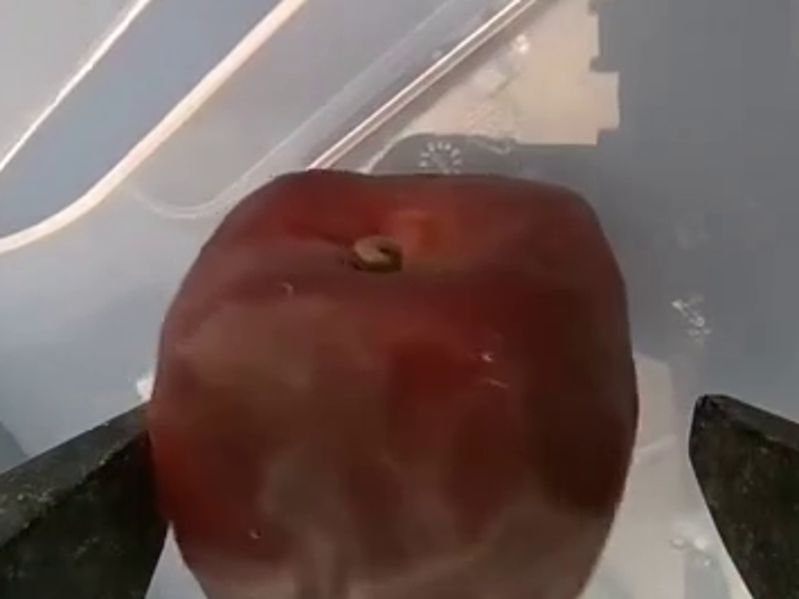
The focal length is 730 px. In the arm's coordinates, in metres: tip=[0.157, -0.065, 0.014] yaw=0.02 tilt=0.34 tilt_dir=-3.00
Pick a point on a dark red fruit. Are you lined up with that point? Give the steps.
Dark red fruit: pixel (392, 451)
Where the gripper would land: (454, 428)
Offset right in the picture ≈ 0.000 m
Offset up in the picture ≈ 0.014 m, after correcting for the viewing angle (in raw pixels, the point is below the landing spot)
Picture right, in the arm's axes = (cos(yaw), sin(yaw)) = (cos(0.02), sin(0.02)) = (1.000, 0.020)
Picture up, in the arm's axes = (-sin(yaw), cos(yaw)) = (-0.020, 1.000)
Move = offset right × picture right + offset up × picture up = 0.000 × (1.000, 0.020) + 0.014 × (-0.020, 1.000) = (0.000, 0.014) m
Goal = tip + move = (0.157, -0.065) + (0.000, 0.014) = (0.157, -0.051) m
Length of the move = √(0.000² + 0.014²) = 0.014 m
Lined up (within 0.02 m)? 0.014 < 0.02, so yes
